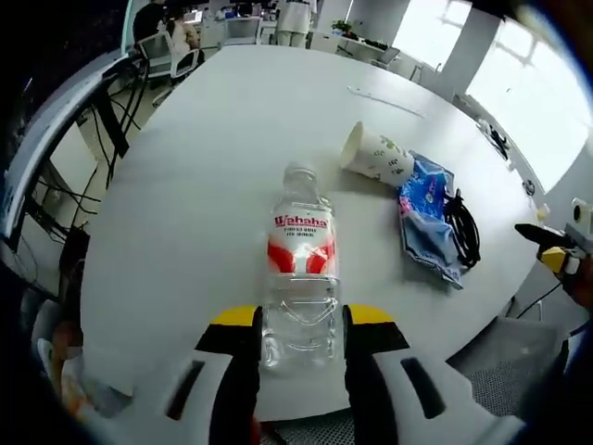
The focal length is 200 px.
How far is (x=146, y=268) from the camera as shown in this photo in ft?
0.465

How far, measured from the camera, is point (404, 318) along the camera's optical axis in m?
0.164

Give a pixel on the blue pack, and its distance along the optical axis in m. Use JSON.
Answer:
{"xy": [424, 227], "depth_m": 0.186}

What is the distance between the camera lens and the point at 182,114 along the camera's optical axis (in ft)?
0.859

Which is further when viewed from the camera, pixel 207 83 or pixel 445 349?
pixel 207 83

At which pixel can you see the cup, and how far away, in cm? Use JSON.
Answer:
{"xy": [374, 156], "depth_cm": 19.7}

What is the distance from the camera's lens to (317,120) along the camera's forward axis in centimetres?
30.1

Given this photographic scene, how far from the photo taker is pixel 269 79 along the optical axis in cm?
37.7

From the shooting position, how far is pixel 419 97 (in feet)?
2.005

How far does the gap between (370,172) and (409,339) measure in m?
0.192

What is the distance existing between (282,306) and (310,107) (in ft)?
1.132

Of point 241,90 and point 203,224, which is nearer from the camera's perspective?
point 203,224

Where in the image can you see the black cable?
(460, 231)

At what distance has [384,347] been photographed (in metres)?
0.065

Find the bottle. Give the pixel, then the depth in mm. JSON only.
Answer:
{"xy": [300, 279], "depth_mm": 113}

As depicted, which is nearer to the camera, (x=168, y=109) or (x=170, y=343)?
(x=170, y=343)

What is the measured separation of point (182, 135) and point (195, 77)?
0.984 ft

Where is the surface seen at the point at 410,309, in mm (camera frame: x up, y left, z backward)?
(-93, -114, -170)

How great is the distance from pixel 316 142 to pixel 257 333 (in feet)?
0.837

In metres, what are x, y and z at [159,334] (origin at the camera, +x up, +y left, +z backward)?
(-0.100, 0.127, -0.117)

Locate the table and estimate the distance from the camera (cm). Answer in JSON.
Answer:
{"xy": [213, 139], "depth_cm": 23.8}

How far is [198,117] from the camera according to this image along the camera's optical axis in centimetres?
26.1
